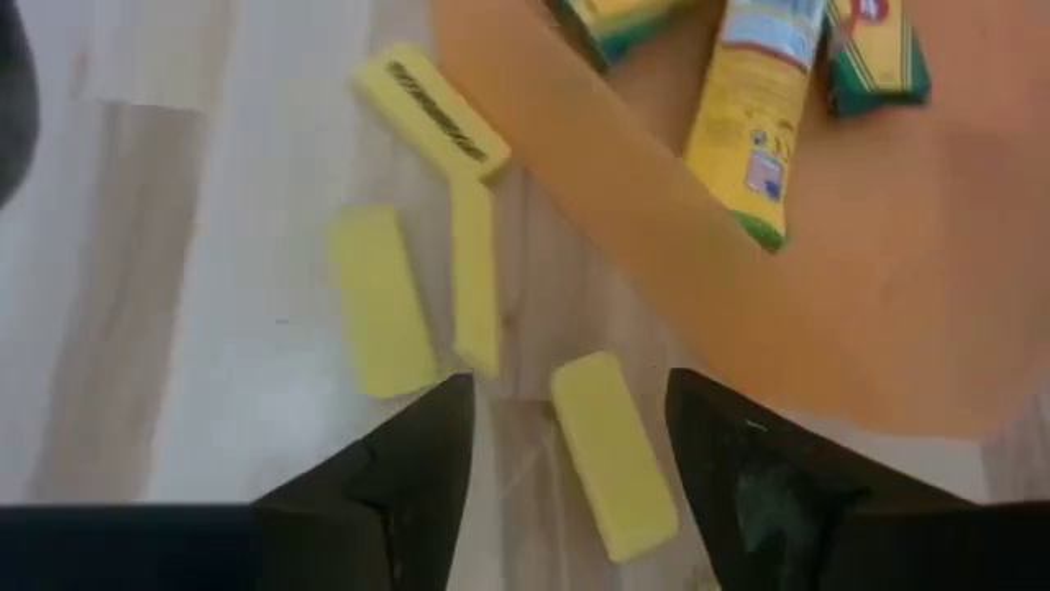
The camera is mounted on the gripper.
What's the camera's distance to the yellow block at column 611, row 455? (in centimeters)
15.1 cm
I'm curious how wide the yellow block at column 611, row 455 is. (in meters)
0.022 m
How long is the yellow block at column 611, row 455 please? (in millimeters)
57 mm
